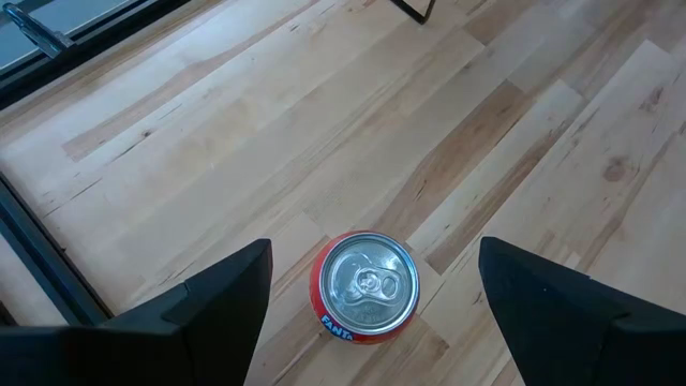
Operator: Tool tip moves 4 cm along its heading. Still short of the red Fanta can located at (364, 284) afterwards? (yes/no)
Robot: yes
